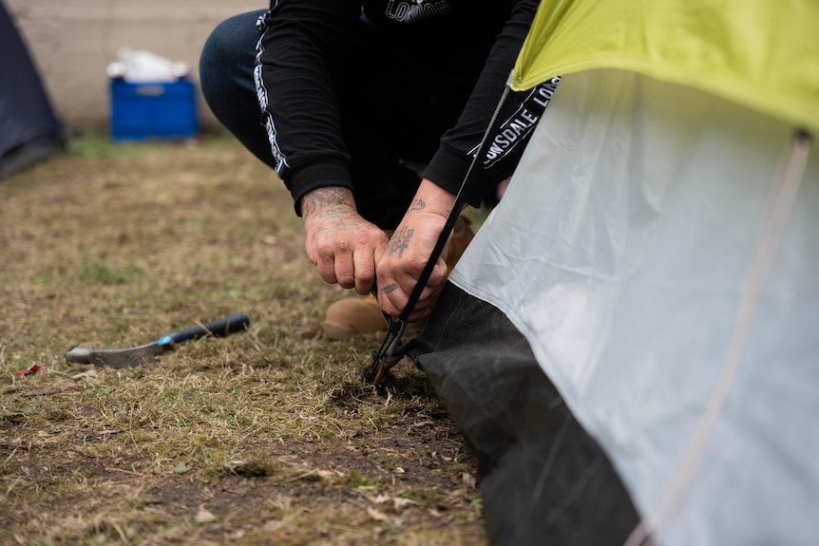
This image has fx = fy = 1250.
For this image, determine the depth of the blue plastic crate.
a. 2.54 m
b. 4.55 m
b
is the camera less than 1 m away from the hammer
a. No
b. Yes
a
What's the camera's distance to point (488, 418)?
a. 1.56 m
b. 3.18 m
c. 2.23 m
d. 4.56 m
a
The hammer at (157, 345) to the blue plastic crate at (153, 110), how far?
a. 5.62 m
b. 11.67 m
c. 2.71 m
d. 24.22 m
c
Point (368, 172) and point (171, 391): distance?
a. 0.83 m
b. 2.23 m
c. 1.36 m
d. 0.51 m
d
Point (77, 37) from point (488, 418), distance?
a. 1.65 m
b. 3.58 m
c. 2.43 m
b
Need to know if point (368, 172) is further from the camera than point (77, 37).
a. No
b. Yes
a
Guess how far point (171, 391) is from the lens.
a. 1.82 m
b. 1.02 m
a
